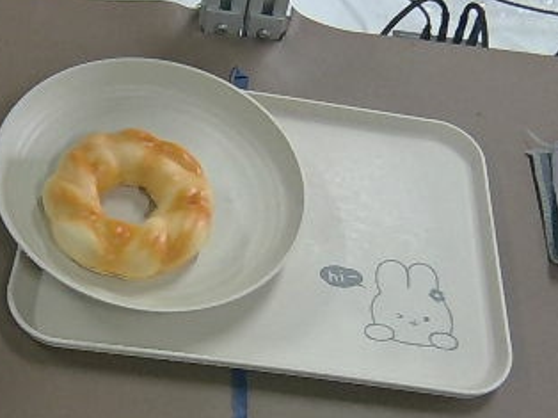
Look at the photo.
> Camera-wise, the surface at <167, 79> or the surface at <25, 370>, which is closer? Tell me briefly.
Closer: the surface at <25, 370>
